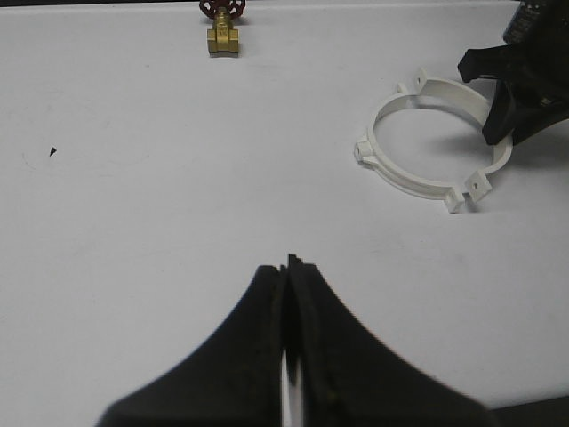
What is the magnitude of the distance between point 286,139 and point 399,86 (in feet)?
0.448

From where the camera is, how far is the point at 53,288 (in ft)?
1.091

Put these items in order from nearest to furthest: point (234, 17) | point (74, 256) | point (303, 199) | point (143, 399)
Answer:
point (143, 399) < point (74, 256) < point (303, 199) < point (234, 17)

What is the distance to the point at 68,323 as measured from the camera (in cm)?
31.9

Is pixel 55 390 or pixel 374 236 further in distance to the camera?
pixel 374 236

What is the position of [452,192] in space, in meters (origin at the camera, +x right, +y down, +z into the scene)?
(0.148, -0.001, 0.388)

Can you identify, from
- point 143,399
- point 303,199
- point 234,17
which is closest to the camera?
point 143,399

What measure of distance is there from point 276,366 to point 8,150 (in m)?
0.421

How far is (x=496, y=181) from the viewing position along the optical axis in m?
0.416

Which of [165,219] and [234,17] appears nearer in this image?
[165,219]

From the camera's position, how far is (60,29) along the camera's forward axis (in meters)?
0.505

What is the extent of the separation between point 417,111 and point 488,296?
206 millimetres

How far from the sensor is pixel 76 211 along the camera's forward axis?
0.371 metres

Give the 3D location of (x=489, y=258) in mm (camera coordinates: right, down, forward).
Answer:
(172, 54, 369)

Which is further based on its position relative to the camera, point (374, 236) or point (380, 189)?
point (380, 189)

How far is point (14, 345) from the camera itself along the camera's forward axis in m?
0.308

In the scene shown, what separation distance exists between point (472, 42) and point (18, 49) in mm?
526

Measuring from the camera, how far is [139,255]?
0.352m

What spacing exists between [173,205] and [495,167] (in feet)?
0.939

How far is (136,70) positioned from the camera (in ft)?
1.557

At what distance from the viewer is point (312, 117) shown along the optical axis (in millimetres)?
451

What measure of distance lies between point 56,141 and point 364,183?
290 mm

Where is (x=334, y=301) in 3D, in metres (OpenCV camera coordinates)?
(0.011, 0.024, 0.099)
